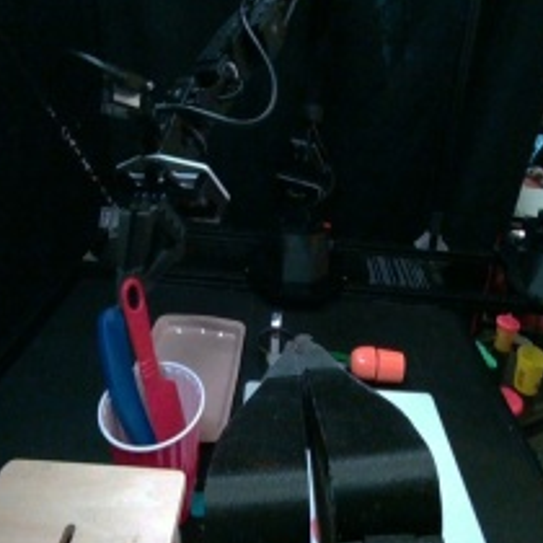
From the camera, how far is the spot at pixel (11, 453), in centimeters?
Around 47.9cm.
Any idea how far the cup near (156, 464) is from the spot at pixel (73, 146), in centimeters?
Around 60.2cm.
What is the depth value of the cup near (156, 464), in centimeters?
Around 35.3cm.
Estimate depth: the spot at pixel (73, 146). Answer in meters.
Around 0.794m.
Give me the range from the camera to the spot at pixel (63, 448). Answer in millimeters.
Around 486mm.
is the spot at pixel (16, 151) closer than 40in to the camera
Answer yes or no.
Yes.
